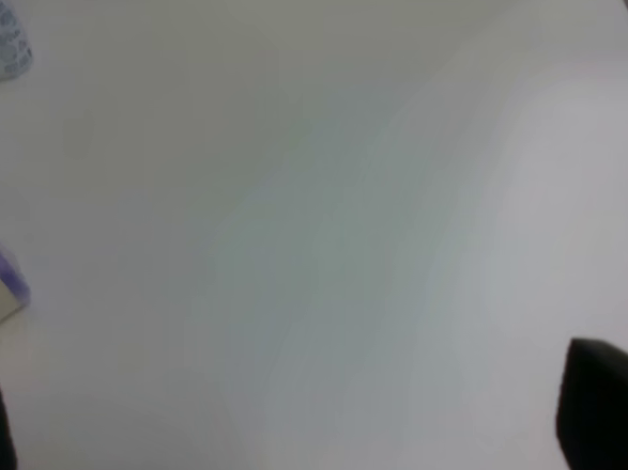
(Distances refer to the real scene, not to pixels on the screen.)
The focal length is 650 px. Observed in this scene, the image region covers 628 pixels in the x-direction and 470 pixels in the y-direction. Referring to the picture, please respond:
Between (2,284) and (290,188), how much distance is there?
0.629 feet

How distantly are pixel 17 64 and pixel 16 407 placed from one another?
278mm

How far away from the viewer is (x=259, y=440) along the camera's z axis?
364mm

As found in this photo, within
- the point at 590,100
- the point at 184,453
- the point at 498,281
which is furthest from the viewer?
the point at 590,100

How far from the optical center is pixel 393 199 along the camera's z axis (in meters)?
0.46

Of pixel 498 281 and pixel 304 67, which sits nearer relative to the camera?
pixel 498 281

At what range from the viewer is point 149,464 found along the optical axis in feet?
1.17

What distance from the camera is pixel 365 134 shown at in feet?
1.63

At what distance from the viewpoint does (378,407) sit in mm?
375

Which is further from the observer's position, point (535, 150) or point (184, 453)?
point (535, 150)

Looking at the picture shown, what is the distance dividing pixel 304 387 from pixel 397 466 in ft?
0.22

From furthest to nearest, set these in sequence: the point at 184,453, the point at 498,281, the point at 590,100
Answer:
the point at 590,100 > the point at 498,281 > the point at 184,453

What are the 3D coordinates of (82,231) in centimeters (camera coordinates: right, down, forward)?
(-15.3, -0.2, 44.2)

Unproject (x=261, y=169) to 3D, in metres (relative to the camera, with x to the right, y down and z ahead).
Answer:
(-0.038, -0.047, 0.476)

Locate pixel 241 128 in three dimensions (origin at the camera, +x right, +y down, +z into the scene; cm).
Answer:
(-5.5, -8.0, 49.8)

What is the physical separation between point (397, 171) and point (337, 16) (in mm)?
178

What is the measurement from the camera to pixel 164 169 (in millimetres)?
474

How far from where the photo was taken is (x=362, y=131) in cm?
49.8

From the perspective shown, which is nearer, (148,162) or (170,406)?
(170,406)

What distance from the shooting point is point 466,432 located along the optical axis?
1.208 ft

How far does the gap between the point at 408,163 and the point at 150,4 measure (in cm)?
27.4

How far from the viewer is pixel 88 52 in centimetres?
54.2

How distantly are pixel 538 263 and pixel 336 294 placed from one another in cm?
13.7
